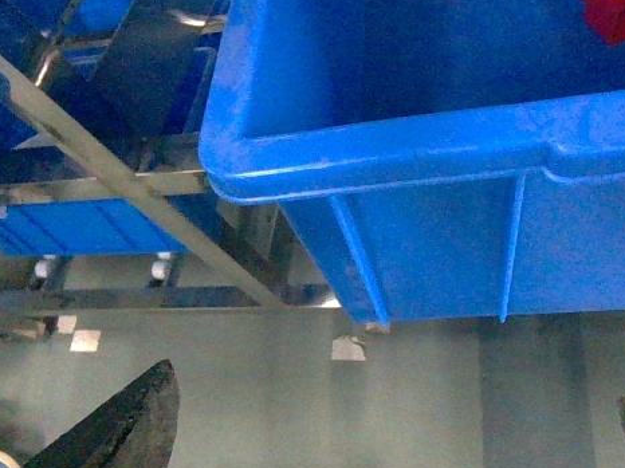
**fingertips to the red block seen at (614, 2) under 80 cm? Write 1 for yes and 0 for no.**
1

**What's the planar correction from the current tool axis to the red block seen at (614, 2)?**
17.6 cm to the right, 3.8 cm up

